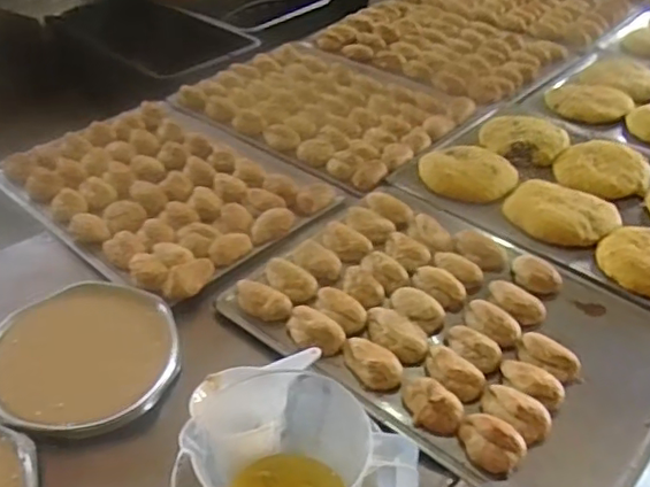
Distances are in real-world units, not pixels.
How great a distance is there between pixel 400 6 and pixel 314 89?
0.482 meters

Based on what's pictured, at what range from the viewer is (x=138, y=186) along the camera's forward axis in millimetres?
949

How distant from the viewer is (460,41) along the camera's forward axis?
140.3 centimetres

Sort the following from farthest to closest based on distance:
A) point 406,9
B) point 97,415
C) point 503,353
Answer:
point 406,9 → point 503,353 → point 97,415

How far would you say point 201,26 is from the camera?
2794 mm

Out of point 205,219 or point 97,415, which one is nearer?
point 97,415

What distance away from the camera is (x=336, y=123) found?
3.628 feet

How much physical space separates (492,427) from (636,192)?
1.678ft

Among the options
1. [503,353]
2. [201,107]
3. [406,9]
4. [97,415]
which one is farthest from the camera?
[406,9]

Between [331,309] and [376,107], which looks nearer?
[331,309]

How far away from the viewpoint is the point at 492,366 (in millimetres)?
697

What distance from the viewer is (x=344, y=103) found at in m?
1.160

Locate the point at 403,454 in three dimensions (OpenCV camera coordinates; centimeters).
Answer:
(5.7, 15.4, 48.6)

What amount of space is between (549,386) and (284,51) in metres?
0.904

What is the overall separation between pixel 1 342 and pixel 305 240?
1.220ft

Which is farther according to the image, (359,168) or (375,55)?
(375,55)

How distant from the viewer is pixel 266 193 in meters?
0.921

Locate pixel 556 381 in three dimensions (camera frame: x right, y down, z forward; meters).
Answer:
(0.227, 0.137, 0.665)

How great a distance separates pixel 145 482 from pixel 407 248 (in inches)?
16.51

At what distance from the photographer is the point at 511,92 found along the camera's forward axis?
4.028ft

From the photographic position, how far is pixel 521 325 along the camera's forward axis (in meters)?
0.756

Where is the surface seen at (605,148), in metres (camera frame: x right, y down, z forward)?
(0.411, -0.138, 1.006)

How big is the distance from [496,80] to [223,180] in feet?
1.883
